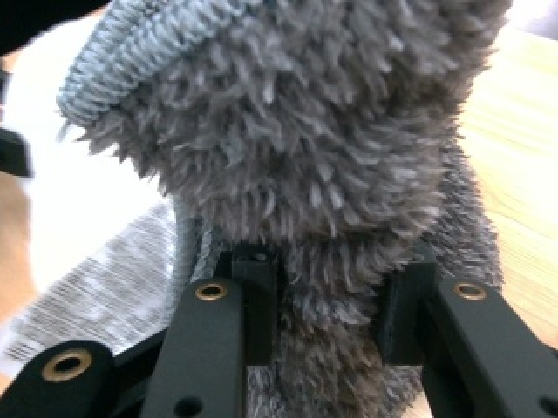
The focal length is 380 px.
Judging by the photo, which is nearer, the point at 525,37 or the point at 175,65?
the point at 175,65

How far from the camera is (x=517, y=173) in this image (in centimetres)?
24.1

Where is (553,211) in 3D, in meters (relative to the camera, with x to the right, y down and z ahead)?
(0.163, 0.002, 0.220)

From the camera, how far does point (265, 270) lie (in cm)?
7.5

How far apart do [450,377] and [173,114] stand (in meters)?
0.066

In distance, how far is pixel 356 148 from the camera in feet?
0.214

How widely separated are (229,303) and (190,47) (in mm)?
44

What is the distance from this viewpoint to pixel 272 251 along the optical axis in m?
0.078

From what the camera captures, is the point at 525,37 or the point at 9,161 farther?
the point at 525,37

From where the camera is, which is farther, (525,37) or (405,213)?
(525,37)

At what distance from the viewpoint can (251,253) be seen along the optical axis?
0.078m

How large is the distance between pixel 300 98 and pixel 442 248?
0.205 ft

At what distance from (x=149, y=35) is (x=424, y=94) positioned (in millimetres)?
46

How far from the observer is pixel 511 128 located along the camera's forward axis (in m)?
0.265

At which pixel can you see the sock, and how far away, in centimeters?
[311, 131], 6.4 centimeters

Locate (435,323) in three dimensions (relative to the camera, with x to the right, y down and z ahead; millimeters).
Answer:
(28, 21, 68)

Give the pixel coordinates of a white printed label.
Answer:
(84, 305)

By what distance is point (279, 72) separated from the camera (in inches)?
2.36

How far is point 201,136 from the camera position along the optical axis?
2.68 inches
